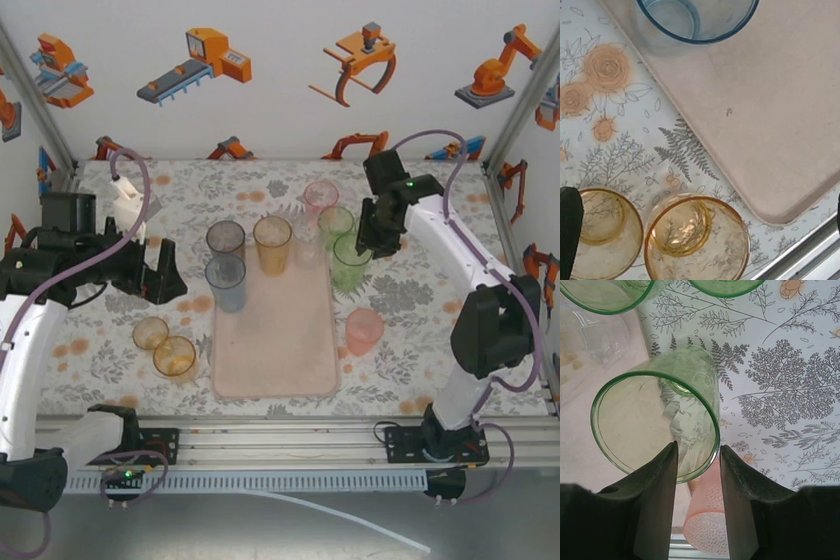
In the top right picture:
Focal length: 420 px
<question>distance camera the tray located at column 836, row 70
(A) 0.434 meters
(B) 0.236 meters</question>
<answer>A</answer>
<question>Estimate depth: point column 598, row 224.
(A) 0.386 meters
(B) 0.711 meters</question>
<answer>A</answer>
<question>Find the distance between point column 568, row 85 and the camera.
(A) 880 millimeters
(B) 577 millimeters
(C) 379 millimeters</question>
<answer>C</answer>
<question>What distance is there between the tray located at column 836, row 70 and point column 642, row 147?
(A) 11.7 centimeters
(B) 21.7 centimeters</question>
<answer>B</answer>
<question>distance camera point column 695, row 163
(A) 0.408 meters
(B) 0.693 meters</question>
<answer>A</answer>
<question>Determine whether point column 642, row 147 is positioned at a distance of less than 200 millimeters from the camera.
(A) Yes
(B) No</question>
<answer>B</answer>
